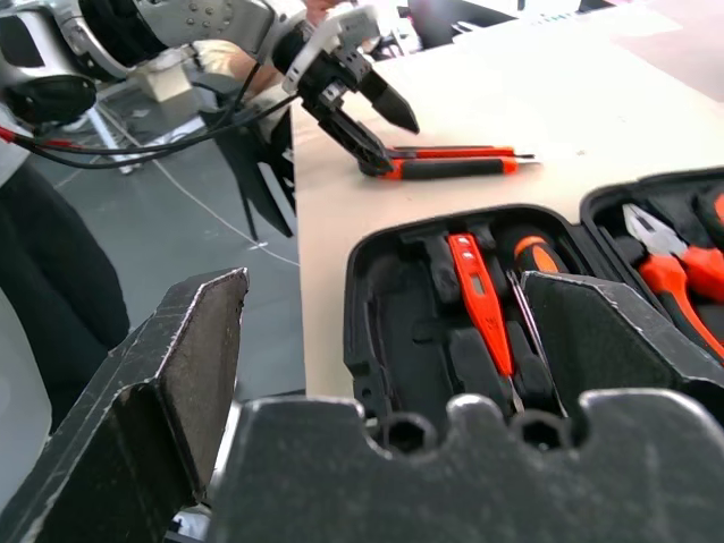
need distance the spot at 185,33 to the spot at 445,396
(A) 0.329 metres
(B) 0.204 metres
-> A
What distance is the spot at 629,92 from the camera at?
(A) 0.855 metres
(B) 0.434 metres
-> B
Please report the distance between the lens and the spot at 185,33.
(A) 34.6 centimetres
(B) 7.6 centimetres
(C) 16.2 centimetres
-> A
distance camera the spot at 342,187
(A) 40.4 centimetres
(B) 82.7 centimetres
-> A
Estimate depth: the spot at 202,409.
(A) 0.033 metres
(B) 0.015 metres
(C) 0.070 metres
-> C
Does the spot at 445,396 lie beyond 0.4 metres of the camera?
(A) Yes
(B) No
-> B
